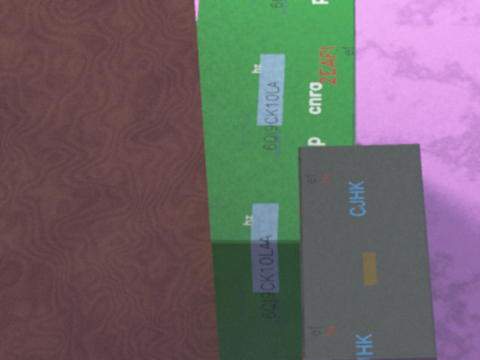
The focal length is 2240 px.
In the actual world, the surface at (314, 137) is how far from the surface at (249, 299)? Round it. Reply in plain English. -> roughly 3 in
Roughly how far is the surface at (387, 1) from the surface at (436, 158) in the actual scene? Round it. Reply in plain English. -> Roughly 4 in in a straight line.
Distance, the surface at (274, 203) to the surface at (22, 216)? Round it. Reply in plain English. -> About 8 in.
Given the surface at (249, 299) and the surface at (387, 1), return the one closer to the camera. Reply in plain English. -> The surface at (249, 299) sits closer.
Distance of the surface at (436, 158) from camera < 90 in? Return a boolean. -> true
Does the surface at (22, 216) sit beyond the 10 in mark from the camera? Return a boolean. -> true
Is the gap between the camera and the surface at (259, 199) smaller than 40 in? Return a boolean. -> true
Determine whether the surface at (274, 203) is positioned at a distance of less than 60 in from the camera. Return a boolean. -> true
